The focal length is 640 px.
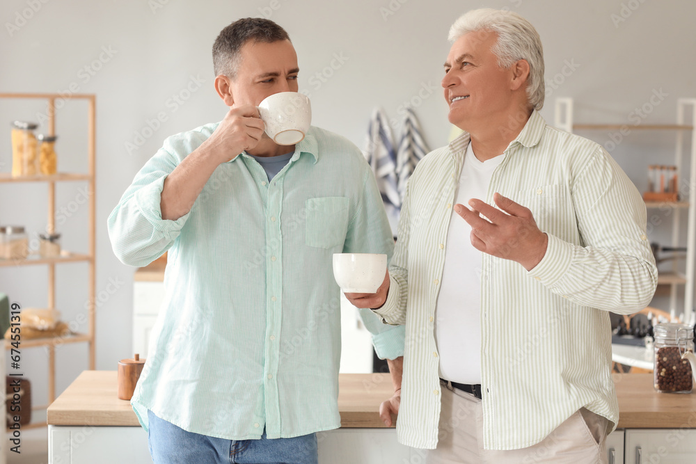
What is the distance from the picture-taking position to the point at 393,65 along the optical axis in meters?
4.01

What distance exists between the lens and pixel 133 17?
387 centimetres

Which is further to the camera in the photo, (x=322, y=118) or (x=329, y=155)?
(x=322, y=118)

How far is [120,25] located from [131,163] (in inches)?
32.4

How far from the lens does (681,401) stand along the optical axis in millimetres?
1511

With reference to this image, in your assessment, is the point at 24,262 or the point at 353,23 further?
the point at 353,23

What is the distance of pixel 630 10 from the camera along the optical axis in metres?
3.98

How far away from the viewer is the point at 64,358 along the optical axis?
388 centimetres

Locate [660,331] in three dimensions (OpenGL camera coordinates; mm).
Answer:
(783, -250, -1614)

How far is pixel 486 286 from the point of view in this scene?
3.92ft

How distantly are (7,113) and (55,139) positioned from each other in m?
0.77

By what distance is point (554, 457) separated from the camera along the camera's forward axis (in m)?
1.15

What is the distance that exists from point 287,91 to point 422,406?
26.9 inches

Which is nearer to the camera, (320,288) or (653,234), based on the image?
(320,288)

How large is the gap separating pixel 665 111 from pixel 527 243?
3.56 m

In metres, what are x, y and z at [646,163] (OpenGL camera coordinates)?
(1.89, 0.44, -4.06)

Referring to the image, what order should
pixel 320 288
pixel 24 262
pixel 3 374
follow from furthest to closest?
1. pixel 24 262
2. pixel 3 374
3. pixel 320 288

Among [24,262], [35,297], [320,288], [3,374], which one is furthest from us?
[35,297]

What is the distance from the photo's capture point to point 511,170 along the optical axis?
1238 mm

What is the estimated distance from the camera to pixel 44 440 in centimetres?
342

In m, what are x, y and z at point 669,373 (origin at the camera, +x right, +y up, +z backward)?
(0.79, -0.35, -1.57)

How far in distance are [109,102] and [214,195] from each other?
9.75ft

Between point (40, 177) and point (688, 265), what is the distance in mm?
3668
